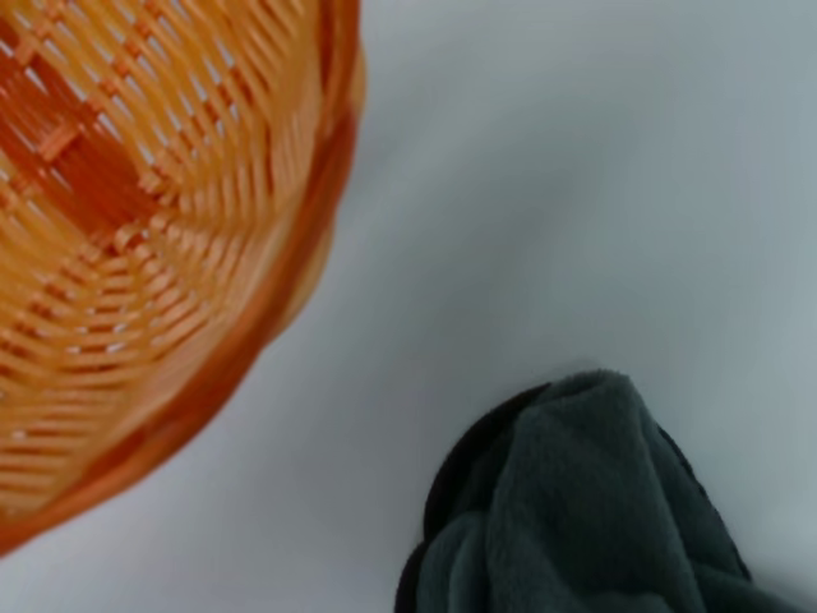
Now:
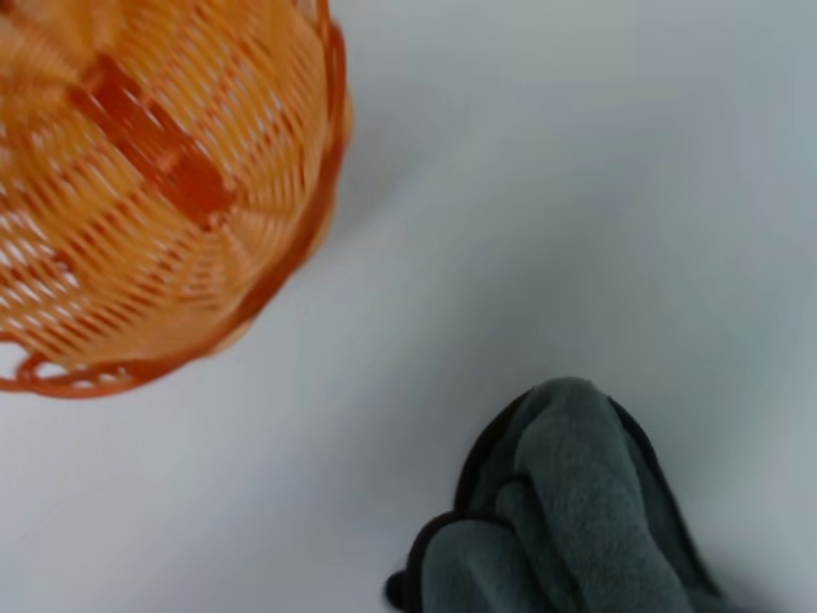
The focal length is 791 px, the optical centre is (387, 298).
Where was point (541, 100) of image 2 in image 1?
[525, 75]
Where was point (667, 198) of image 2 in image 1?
[670, 192]
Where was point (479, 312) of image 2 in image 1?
[455, 328]
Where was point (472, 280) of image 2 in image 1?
[447, 290]
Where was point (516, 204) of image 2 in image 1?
[497, 200]
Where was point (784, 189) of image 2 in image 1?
[801, 182]
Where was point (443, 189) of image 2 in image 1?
[410, 181]
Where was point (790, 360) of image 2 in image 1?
[811, 380]
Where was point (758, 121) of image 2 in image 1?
[772, 104]
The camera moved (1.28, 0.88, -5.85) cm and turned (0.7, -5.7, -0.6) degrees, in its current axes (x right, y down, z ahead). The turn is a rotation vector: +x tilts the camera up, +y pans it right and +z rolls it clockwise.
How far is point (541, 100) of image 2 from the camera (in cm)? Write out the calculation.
Match in image 1: (525, 75)
Lens distortion: small
Without the rotation = (525, 75) rotated by (-0.7, 5.7, 0.6) degrees = (610, 82)
Parallax in x = 610 - 541 = 69 px
Pixels from centre = 610 - 387 = 223 px
Depth = (focal length * move right - pixels from centre * move ahead) / parallax = (791 * 1.28 - 223 * (-5.85)) / 69 = (1012.48 - (-1304.55)) / 69 = 2317.03 / 69 = 33.6 cm
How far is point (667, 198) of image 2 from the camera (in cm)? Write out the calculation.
Match in image 1: (670, 192)
Lens distortion: small
Without the rotation = (670, 192) rotated by (-0.7, 5.7, 0.6) degrees = (763, 201)
Parallax in x = 763 - 667 = 96 px
Pixels from centre = 763 - 387 = 376 px
Depth = (focal length * move right - pixels from centre * move ahead) / parallax = (791 * 1.28 - 376 * (-5.85)) / 96 = (1012.48 - (-2199.6)) / 96 = 3212.08 / 96 = 33.5 cm
